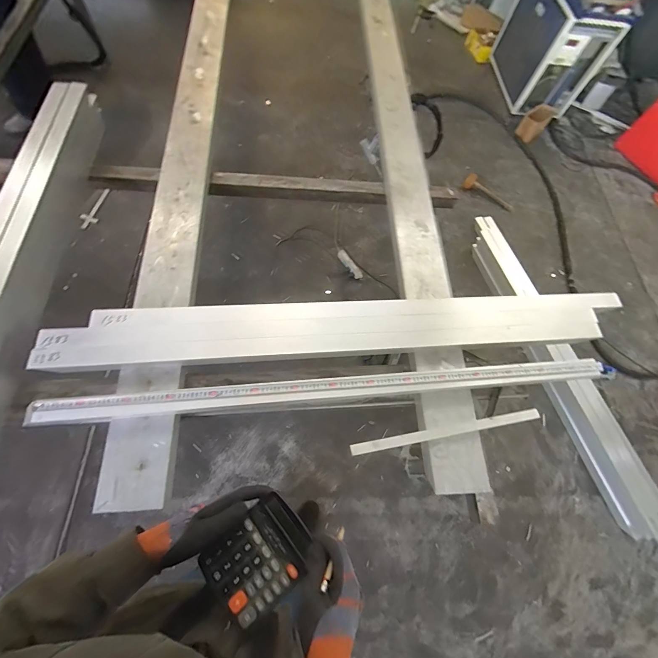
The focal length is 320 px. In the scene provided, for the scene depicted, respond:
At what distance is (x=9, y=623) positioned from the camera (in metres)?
0.339

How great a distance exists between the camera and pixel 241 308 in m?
0.860

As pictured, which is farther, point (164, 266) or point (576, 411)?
point (576, 411)

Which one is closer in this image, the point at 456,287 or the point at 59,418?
the point at 59,418

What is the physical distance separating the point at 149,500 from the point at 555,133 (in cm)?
298.3

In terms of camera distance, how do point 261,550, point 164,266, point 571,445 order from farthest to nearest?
point 571,445 > point 164,266 > point 261,550

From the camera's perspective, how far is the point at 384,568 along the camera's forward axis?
1.211 metres

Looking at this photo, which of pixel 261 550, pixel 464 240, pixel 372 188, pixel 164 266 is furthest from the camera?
pixel 464 240

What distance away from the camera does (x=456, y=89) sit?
2.238 meters

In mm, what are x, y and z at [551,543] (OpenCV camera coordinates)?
(902, 868, 1301)

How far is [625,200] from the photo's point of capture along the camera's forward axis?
207.2 centimetres

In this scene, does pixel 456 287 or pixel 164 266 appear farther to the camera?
pixel 456 287

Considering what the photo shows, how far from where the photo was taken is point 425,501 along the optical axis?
4.297 feet

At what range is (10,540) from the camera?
1.093m

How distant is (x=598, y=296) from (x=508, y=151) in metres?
1.494

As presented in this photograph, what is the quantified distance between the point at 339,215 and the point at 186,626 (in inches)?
68.28

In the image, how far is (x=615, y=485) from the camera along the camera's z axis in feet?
4.456

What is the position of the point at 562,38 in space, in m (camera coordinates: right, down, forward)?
(1.338, -1.666, 1.836)

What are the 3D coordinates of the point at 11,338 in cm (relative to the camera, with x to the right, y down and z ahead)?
(-76.5, 2.1, 77.1)

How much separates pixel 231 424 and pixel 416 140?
1334 millimetres

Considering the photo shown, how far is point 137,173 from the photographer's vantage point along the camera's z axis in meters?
1.128

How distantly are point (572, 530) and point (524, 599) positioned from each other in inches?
13.58

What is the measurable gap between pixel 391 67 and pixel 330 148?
660 mm
